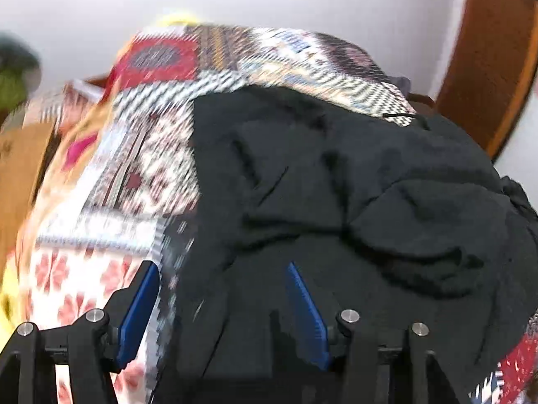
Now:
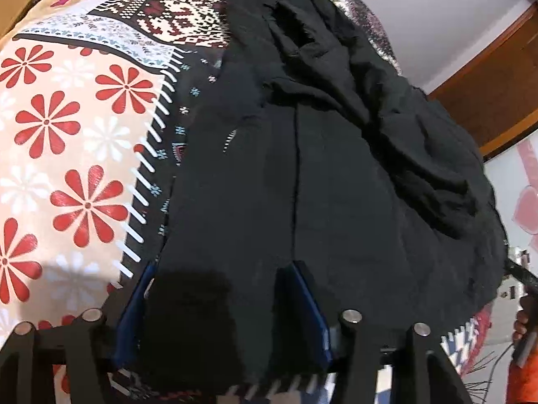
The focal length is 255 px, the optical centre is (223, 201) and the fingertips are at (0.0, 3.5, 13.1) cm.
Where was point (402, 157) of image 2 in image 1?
[379, 251]
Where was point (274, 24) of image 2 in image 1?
[232, 161]
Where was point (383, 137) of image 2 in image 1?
[357, 239]
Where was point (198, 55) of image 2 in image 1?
[175, 224]
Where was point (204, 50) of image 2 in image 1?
[179, 217]
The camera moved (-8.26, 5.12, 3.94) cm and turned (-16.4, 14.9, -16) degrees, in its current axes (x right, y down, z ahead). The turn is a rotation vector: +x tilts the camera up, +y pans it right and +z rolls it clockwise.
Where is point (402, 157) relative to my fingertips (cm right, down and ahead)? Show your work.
Match in image 1: (379, 251)
Lens distortion: too large to triangulate
Depth by eye: about 17.6 cm
Right of the camera: about 15.4 cm
Down from the camera: about -3.8 cm
Offset = (right, down, depth) - fingertips = (15.4, -3.8, 17.6) - (0.0, 3.5, 13.1) = (15.4, -7.3, 4.5) cm
Would closing now pinch that exact spot? no
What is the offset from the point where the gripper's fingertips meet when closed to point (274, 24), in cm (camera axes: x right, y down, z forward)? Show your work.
Match in image 1: (232, 161)
Lens distortion: too large to triangulate
Depth by eye: about 20.6 cm
Right of the camera: about 5.1 cm
Down from the camera: about -17.7 cm
Offset = (right, down, depth) - fingertips = (5.1, -17.7, 20.6) - (0.0, 3.5, 13.1) = (5.1, -21.2, 7.5) cm
Would closing now pinch that exact spot? no
